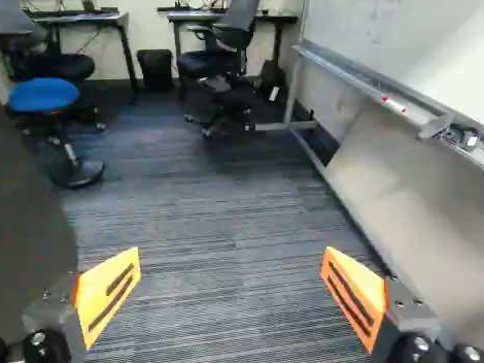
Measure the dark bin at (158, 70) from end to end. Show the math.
Real span ≈ 30.0 cm
Endpoints: (142, 70), (170, 70)
Span in pixels = 170 - 142 = 28 px
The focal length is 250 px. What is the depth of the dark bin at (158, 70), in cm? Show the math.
Depth = focal length · real span / span in pixels = 250 · 30.0 / 28 = 267.9 cm
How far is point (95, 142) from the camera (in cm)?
197.1
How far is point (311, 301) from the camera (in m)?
1.028
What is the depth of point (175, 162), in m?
1.784
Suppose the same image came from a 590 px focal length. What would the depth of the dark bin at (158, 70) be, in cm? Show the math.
Depth = focal length · real span / span in pixels = 590 · 30.0 / 28 = 632.1 cm
